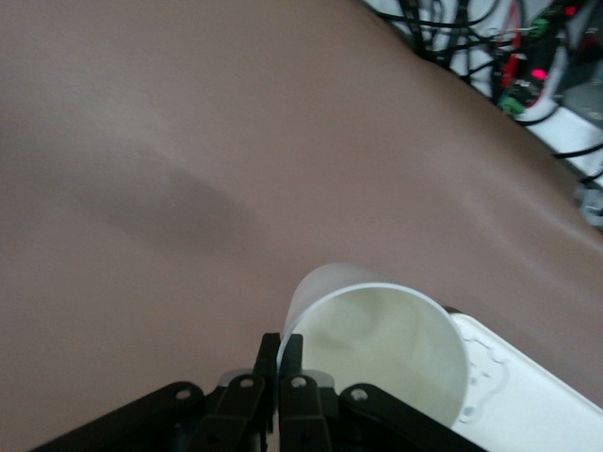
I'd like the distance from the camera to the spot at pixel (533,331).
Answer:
421 millimetres
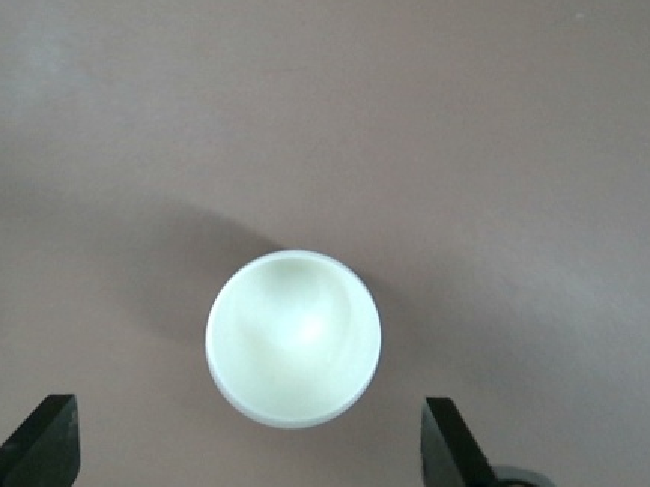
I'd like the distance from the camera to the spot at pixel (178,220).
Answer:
328 millimetres
